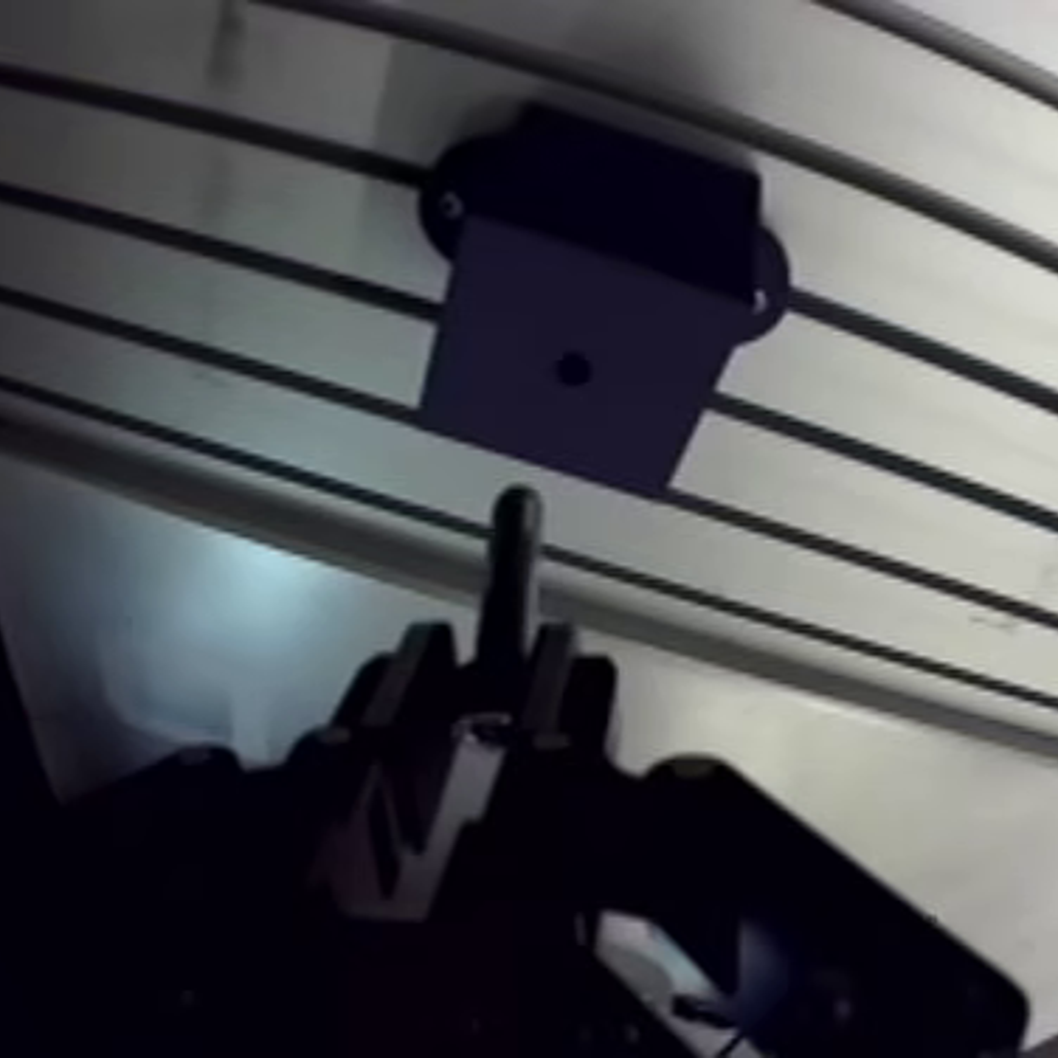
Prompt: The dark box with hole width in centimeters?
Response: 7.6 centimeters.

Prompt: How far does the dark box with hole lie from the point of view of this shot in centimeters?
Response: 25.9 centimeters.

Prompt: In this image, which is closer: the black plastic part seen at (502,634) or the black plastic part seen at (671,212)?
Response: The black plastic part seen at (502,634).

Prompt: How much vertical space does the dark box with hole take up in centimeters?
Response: 7.1 centimeters.

